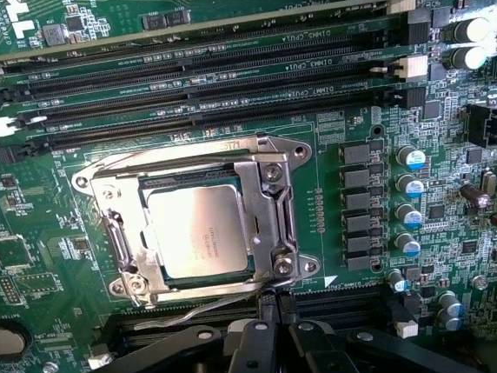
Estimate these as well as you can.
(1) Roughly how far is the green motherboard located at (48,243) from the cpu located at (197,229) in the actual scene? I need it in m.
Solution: 0.073 meters.
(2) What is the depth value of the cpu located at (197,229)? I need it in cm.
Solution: 14.6 centimeters.
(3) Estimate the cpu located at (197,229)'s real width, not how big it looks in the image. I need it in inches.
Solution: 1.5 inches.
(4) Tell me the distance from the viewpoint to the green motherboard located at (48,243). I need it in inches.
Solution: 6.2 inches.
